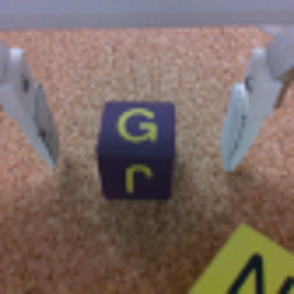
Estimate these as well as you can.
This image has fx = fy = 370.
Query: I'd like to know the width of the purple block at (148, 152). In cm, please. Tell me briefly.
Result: The estimated width of the purple block at (148, 152) is 2.9 cm.
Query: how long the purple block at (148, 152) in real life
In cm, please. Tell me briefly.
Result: The physical length of the purple block at (148, 152) comes to roughly 4.3 cm.
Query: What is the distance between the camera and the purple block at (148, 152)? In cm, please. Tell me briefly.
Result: In camera coordinates, the purple block at (148, 152) has a depth of 14.5 cm.
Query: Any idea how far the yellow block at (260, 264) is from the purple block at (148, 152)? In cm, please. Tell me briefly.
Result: distance from the yellow block at (260, 264) to the purple block at (148, 152) is roughly 5.8 cm
